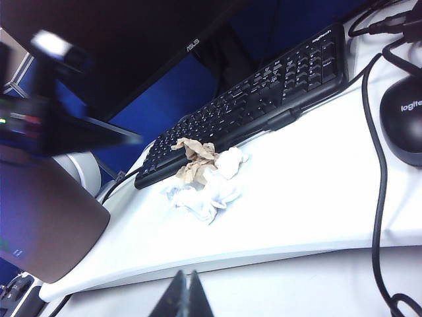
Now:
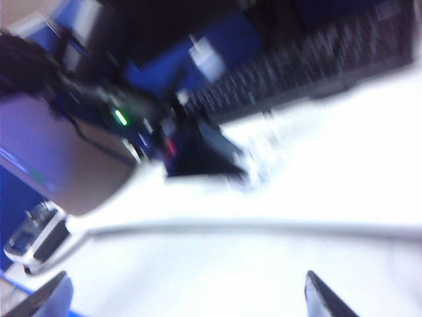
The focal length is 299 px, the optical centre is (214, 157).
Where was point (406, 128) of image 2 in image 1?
[347, 142]
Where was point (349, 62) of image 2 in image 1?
[292, 89]
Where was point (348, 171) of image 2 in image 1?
[300, 192]
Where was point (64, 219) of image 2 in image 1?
[40, 288]
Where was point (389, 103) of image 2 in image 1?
[331, 121]
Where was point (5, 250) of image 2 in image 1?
out of view
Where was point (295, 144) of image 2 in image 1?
[252, 174]
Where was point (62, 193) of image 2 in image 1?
[31, 260]
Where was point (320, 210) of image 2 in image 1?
[276, 236]
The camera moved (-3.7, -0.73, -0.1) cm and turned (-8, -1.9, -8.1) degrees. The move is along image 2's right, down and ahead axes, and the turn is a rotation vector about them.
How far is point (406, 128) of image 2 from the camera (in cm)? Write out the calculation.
Same point in image 1: (347, 142)
Lens distortion: small
Corrected for the turn = (347, 142) rotated by (8, 1.9, 8.1) degrees = (365, 119)
Parallax in x = 365 - 406 = -41 px
Pixels from centre = 365 - 214 = 151 px
Depth = (focal length * move right - pixels from centre * move ahead) / parallax = (299 * (-3.7) - 151 * (-0.1)) / (-41) = (-1106.3 - (-15.1)) / (-41) = -1091.2 / (-41) = 26.6 cm
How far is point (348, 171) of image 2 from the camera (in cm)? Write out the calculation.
Same point in image 1: (300, 192)
Lens distortion: small
Corrected for the turn = (300, 192) rotated by (8, 1.9, 8.1) degrees = (307, 163)
Parallax in x = 307 - 348 = -41 px
Pixels from centre = 307 - 214 = 93 px
Depth = (focal length * move right - pixels from centre * move ahead) / parallax = (299 * (-3.7) - 93 * (-0.1)) / (-41) = (-1106.3 - (-9.3)) / (-41) = -1097 / (-41) = 26.8 cm
